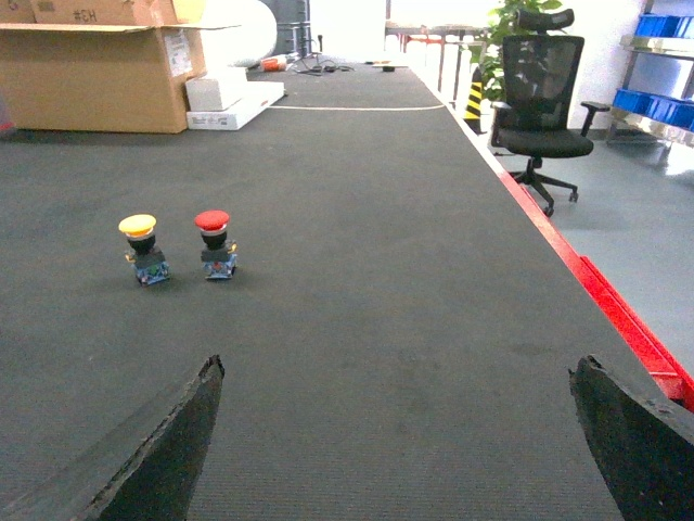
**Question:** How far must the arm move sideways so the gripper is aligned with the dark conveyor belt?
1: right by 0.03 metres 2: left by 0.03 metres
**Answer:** 1

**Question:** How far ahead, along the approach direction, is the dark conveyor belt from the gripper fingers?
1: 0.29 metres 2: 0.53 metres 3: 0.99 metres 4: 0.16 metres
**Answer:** 1

